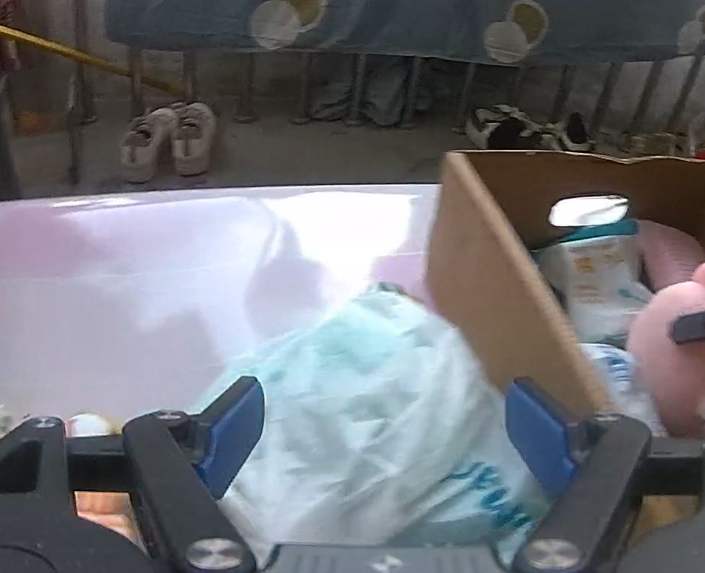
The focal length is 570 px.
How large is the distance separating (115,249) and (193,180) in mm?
862

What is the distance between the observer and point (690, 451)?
0.084m

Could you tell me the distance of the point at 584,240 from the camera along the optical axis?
44.6 cm

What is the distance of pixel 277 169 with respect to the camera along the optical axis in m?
1.341

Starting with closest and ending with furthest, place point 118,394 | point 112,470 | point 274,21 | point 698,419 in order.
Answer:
point 112,470 < point 698,419 < point 118,394 < point 274,21

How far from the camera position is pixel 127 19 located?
3.899 feet

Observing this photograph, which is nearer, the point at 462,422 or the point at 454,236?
the point at 462,422

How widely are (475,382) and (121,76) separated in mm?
1391

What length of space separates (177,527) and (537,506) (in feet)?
0.669

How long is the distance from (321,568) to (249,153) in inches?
54.58

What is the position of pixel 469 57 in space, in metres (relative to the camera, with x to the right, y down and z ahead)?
(0.294, -0.579, 1.350)

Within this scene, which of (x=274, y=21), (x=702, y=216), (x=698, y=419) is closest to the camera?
(x=698, y=419)

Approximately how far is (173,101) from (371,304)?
1.316 metres

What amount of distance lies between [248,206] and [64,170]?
0.980 metres

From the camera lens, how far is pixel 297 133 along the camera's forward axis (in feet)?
4.793

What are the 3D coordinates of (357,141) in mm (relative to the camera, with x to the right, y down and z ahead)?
(11, -378, 1462)

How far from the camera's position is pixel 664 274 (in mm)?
425

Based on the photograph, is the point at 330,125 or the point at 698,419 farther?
the point at 330,125

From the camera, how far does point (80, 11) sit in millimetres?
1204

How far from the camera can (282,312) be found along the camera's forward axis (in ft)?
1.420

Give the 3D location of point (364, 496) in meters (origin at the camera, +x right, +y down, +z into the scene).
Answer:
(0.004, 0.084, 0.219)

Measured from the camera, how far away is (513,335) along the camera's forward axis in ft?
1.021
